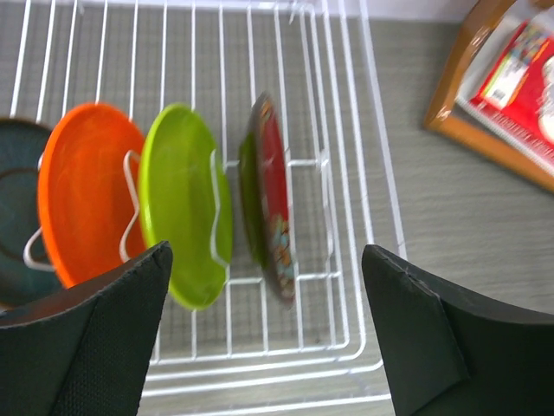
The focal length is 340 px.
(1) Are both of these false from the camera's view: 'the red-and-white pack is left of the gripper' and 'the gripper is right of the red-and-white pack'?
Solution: yes
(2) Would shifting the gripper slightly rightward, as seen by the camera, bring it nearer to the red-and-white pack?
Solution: yes
